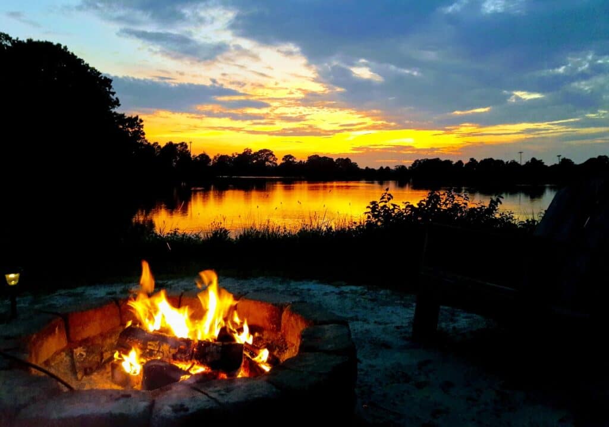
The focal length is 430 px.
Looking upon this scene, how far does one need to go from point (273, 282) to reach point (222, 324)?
347 centimetres

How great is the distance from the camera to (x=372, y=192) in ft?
157

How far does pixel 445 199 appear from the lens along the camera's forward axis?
9445mm

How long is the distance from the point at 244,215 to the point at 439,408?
1989cm

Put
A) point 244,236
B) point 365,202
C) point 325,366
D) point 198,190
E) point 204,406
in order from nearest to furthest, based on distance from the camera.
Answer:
point 204,406, point 325,366, point 244,236, point 365,202, point 198,190

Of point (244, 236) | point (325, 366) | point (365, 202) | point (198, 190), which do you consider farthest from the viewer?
point (198, 190)

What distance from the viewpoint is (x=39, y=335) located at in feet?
9.71

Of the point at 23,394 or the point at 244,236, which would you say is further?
the point at 244,236

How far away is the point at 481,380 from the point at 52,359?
11.2 ft

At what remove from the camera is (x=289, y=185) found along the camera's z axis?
197 ft

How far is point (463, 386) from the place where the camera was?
3578 millimetres

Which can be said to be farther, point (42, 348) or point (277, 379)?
point (42, 348)

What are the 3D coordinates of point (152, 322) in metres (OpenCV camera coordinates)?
(-1.28, 0.91, 3.62)

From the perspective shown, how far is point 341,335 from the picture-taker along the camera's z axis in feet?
9.96

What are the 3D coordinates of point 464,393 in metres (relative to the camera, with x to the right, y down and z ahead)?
(1.29, 1.45, 3.45)

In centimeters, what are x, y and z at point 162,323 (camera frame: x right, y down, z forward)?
(-120, 92, 362)

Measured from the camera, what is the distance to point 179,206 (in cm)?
2633

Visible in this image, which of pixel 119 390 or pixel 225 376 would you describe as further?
pixel 225 376

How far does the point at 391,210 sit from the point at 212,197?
26997 millimetres

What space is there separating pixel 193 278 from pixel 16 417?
528cm

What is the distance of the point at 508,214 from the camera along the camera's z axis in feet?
35.4

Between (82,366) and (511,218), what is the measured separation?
31.2 feet

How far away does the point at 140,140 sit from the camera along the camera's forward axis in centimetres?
2495
